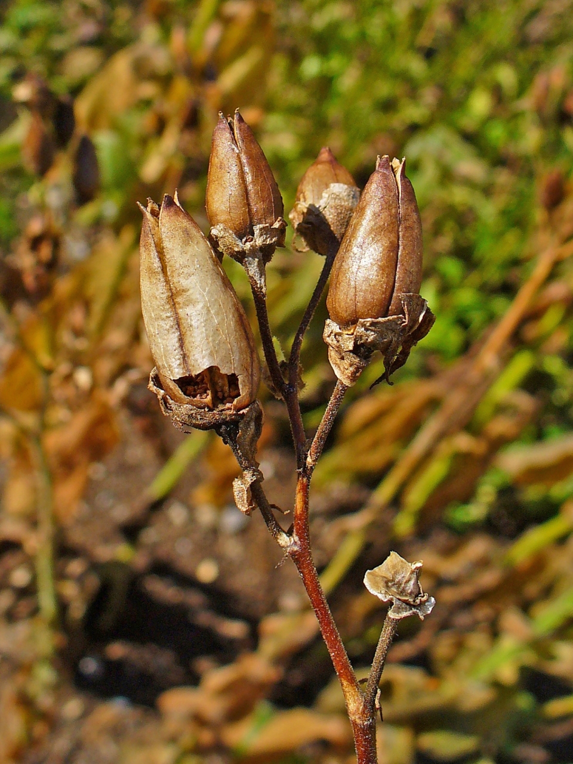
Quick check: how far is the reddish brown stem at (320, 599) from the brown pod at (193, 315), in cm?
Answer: Just about 3.1cm.
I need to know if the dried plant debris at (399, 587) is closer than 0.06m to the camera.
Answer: No.
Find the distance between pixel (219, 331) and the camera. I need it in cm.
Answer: Around 10.1cm.
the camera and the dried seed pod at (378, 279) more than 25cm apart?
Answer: No.
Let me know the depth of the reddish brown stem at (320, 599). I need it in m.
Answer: Roughly 0.104m from the viewpoint.
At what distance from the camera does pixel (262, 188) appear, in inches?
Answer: Somewhere near 4.2in.
